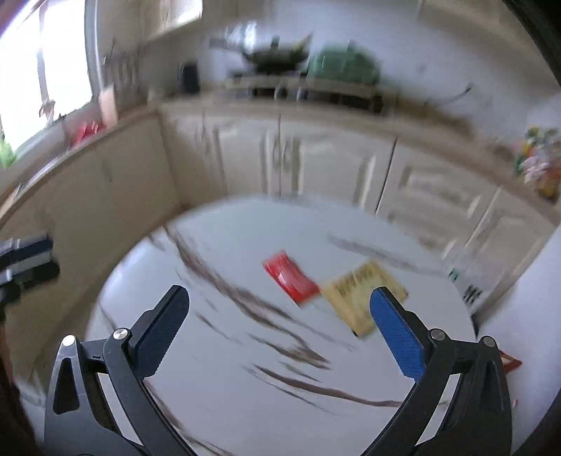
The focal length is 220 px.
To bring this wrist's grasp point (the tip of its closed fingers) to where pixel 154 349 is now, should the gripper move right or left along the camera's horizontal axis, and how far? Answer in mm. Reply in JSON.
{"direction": "left", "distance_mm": 50}

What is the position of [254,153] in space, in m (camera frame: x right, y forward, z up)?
(-0.100, 0.861, 0.290)

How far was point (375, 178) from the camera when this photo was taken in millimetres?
661

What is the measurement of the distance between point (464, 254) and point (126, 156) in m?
1.647

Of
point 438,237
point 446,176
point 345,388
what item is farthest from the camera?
point 438,237

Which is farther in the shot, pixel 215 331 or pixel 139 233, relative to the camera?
pixel 139 233

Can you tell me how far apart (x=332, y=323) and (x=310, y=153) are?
0.624 meters

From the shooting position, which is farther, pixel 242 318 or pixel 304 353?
pixel 242 318

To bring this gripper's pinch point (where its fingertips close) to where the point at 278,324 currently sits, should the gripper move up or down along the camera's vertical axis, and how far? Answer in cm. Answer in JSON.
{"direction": "down", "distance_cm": 7.9}

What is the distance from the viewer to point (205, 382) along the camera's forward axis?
0.176m

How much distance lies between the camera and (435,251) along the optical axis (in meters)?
0.681

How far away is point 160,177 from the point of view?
1219 millimetres

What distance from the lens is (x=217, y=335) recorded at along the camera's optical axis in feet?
0.722

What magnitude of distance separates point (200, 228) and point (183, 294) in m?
0.268

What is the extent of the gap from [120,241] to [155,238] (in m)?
1.080

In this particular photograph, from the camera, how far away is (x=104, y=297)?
0.788ft

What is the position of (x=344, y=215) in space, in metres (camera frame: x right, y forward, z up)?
(0.117, 0.373, 0.016)

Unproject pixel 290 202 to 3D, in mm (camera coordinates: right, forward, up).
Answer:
(23, 399, 39)

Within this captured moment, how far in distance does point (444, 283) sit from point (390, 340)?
0.273 metres

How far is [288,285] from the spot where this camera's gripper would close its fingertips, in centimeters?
14.8

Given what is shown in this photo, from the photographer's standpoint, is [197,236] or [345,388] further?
[197,236]

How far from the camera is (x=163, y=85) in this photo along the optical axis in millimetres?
1311

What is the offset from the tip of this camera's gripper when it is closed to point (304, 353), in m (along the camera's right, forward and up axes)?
(0.027, 0.075, -0.104)

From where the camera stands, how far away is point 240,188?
1041 mm

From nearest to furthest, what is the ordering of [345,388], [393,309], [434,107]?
[393,309] → [345,388] → [434,107]

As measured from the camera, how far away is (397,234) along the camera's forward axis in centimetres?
33.6

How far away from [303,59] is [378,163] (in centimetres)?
58.6
